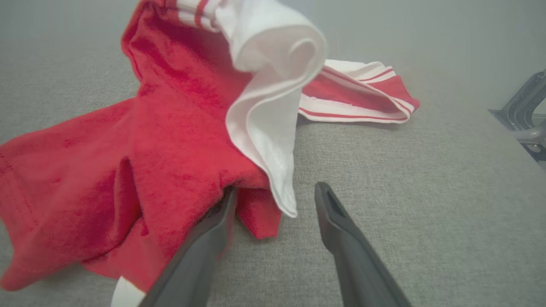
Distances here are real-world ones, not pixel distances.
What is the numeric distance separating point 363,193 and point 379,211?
0.050ft

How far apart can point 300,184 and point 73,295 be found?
143 millimetres

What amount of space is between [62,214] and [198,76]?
0.299ft

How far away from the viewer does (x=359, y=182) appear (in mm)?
152

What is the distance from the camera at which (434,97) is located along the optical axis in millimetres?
238

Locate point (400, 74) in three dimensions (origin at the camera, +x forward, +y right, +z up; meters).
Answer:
(0.268, 0.165, 0.123)

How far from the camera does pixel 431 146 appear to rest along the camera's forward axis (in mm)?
180

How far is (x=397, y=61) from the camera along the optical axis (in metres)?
0.302

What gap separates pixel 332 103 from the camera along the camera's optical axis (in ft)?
0.638

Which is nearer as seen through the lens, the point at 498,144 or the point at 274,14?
the point at 274,14

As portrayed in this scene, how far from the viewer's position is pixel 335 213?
0.279 ft

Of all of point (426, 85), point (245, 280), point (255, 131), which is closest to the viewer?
point (255, 131)

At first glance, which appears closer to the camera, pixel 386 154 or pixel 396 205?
pixel 396 205

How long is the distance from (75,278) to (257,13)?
158mm

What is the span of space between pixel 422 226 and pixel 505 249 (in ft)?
0.183

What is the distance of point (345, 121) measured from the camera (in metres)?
0.189

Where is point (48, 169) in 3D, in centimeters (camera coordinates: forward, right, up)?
(13.3, -14.7, 0.0)

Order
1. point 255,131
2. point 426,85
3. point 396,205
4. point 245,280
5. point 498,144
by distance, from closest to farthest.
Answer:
point 255,131
point 245,280
point 396,205
point 498,144
point 426,85

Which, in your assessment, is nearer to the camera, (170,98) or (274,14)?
(274,14)

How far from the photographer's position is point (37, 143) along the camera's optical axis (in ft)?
0.469

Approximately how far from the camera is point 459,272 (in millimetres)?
120

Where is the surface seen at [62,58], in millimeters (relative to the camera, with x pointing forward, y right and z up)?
(258, -270, 143)

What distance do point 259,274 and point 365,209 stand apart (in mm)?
79
